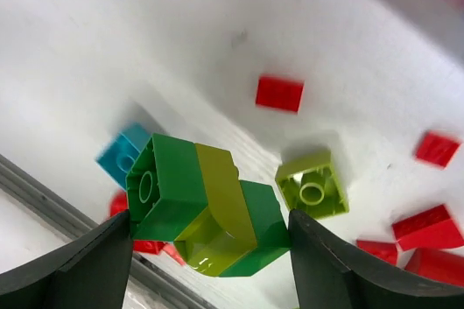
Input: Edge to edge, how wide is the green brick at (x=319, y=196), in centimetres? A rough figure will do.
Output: 3
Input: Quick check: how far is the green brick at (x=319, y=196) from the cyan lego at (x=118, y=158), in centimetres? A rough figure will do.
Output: 12
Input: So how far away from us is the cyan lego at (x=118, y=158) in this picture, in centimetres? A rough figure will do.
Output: 22
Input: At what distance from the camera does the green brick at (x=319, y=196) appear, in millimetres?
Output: 191
